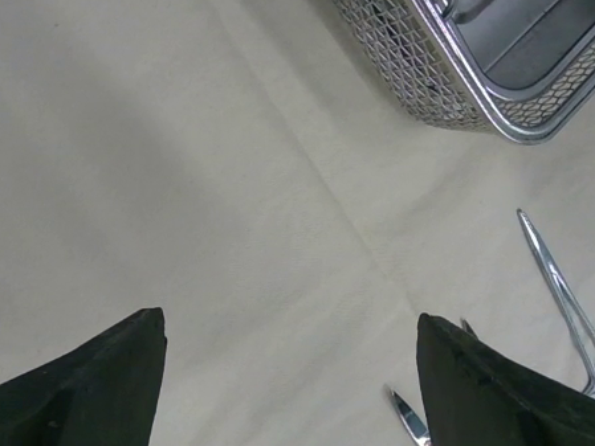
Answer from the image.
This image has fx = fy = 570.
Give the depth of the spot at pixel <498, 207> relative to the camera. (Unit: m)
0.309 metres
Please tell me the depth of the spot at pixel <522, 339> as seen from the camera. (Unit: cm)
33.0 centimetres
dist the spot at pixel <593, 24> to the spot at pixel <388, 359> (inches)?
7.3 inches
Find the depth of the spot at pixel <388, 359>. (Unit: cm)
29.5 centimetres
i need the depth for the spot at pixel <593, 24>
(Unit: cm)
25.9 centimetres
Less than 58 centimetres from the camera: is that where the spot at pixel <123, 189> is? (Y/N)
Y
